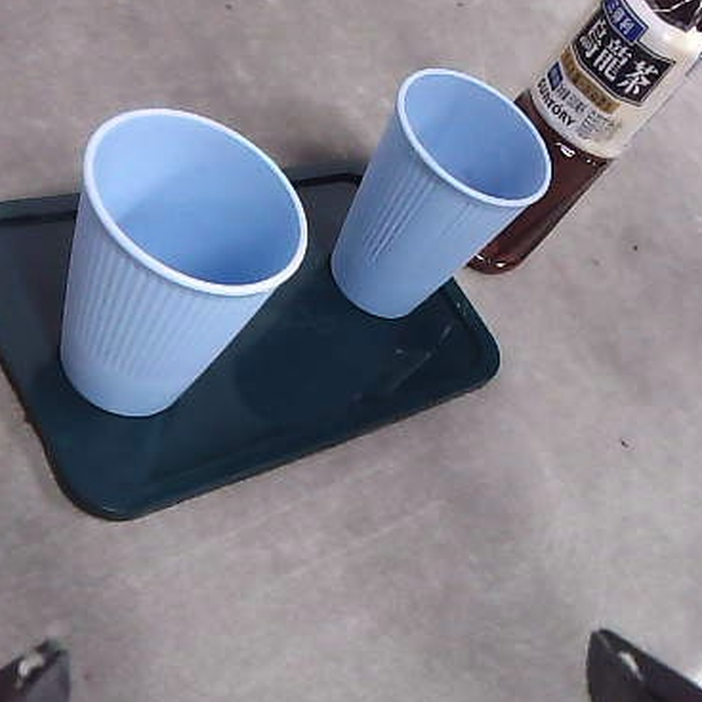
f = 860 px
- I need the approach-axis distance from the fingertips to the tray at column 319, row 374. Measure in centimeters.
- 33 cm.
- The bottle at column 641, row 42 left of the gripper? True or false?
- false
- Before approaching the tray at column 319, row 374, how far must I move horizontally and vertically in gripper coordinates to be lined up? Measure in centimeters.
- Move the gripper 1 cm left and 5 cm down.
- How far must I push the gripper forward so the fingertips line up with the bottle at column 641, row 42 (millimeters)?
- Roughly 335 mm ahead of the tips.
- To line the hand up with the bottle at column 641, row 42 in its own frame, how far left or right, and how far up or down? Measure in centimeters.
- Move 14 cm right and 11 cm up.
